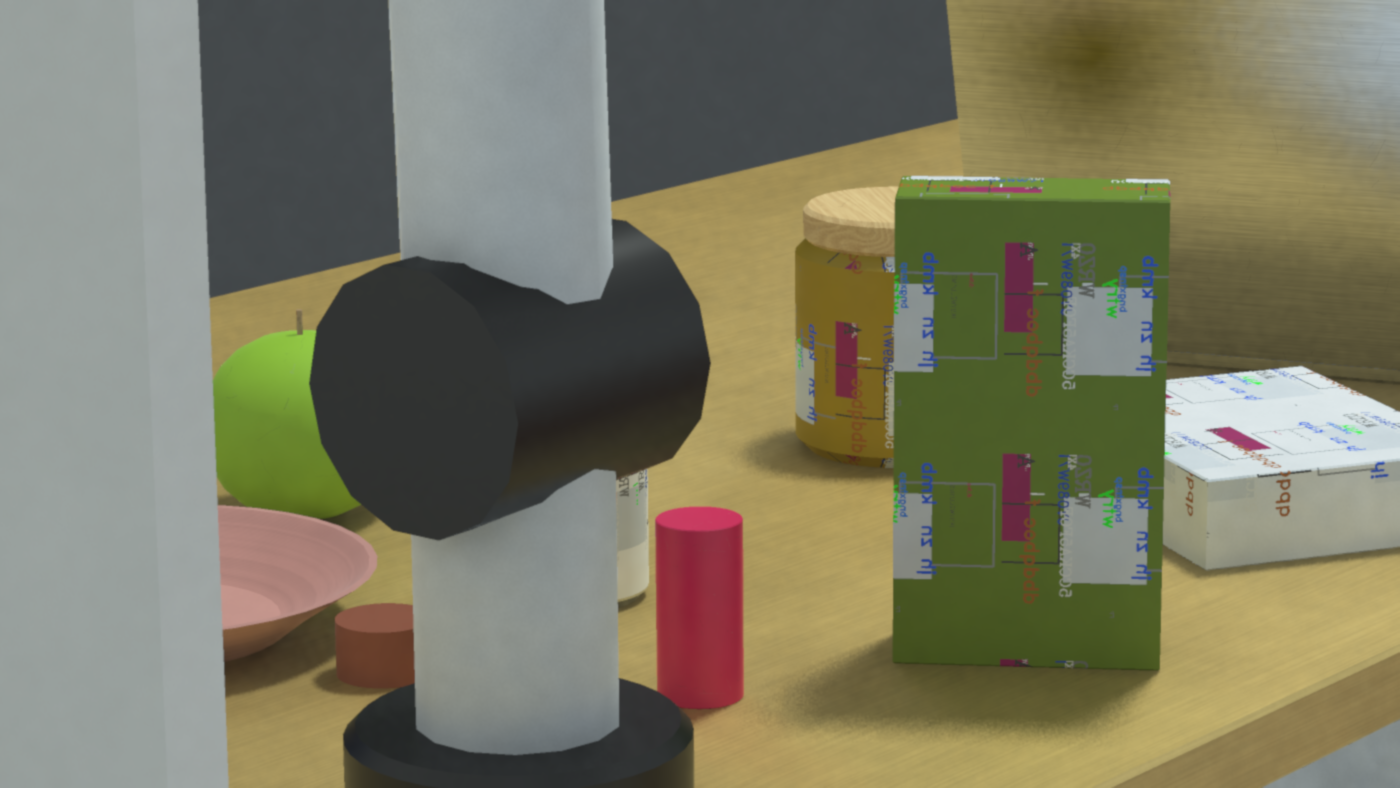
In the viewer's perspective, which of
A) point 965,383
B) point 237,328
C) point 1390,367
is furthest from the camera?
point 237,328

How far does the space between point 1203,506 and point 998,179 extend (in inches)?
7.55

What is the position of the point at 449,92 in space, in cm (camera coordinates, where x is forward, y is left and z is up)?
(119.4, 7.6, 9.1)

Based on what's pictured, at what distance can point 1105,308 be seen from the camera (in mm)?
1395

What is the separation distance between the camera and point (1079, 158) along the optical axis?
1822mm

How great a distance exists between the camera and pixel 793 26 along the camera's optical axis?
160.92 inches

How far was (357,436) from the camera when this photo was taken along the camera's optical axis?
4.025 ft

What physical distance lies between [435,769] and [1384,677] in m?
0.397

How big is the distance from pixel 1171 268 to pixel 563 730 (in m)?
0.668

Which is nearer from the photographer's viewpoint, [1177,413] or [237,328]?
[1177,413]

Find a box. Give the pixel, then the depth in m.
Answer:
(1277, 469), 1.549 m

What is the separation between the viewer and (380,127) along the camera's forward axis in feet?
13.062

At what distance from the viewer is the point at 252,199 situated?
395.9 centimetres

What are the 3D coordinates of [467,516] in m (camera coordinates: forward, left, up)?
(1.204, 0.071, -0.037)

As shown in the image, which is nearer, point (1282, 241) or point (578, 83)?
point (578, 83)

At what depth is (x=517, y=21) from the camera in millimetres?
1187

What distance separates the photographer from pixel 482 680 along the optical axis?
1237 millimetres

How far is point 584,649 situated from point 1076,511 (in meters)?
0.245
